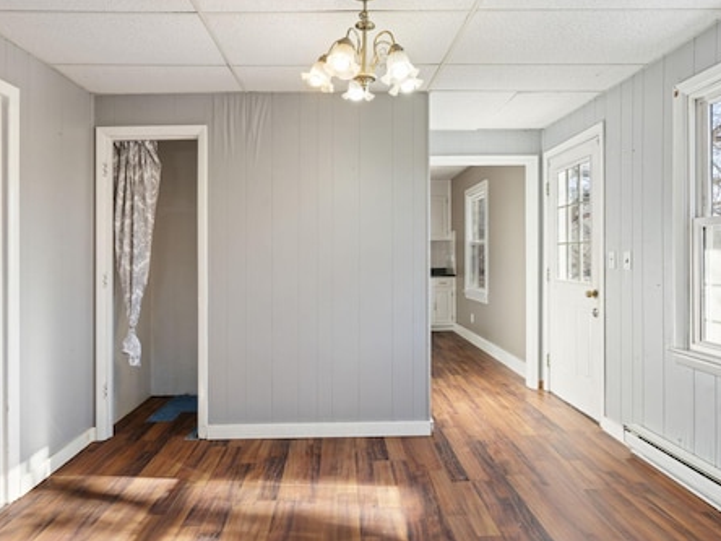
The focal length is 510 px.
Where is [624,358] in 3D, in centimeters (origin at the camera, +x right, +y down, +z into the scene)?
(171, 57, 336)

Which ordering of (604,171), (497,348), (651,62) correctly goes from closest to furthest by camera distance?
(651,62), (604,171), (497,348)

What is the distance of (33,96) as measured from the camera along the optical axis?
8.76 ft

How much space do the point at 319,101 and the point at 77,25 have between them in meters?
1.47

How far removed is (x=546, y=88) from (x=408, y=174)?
1.08 m

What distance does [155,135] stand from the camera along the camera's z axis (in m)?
3.35

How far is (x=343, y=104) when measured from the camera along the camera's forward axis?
11.0 feet

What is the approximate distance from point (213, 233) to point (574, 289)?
283 cm

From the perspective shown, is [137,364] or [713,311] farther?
[137,364]

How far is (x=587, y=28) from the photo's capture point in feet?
8.03

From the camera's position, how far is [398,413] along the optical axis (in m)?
3.43

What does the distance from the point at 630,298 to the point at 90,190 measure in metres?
3.56

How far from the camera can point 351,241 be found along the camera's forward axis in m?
3.38

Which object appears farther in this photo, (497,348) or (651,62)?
(497,348)

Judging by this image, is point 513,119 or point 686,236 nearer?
point 686,236

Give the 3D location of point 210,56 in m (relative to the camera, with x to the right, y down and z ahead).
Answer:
(-0.82, -1.16, 2.69)

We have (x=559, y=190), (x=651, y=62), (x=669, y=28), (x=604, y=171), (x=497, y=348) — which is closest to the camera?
(x=669, y=28)

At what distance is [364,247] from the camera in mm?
3385

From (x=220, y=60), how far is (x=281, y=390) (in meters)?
2.07

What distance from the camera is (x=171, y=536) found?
221 centimetres

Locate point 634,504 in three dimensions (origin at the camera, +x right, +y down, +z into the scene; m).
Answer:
(1.33, 1.13, 2.53)

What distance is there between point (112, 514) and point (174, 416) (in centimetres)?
144

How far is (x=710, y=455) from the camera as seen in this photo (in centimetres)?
259
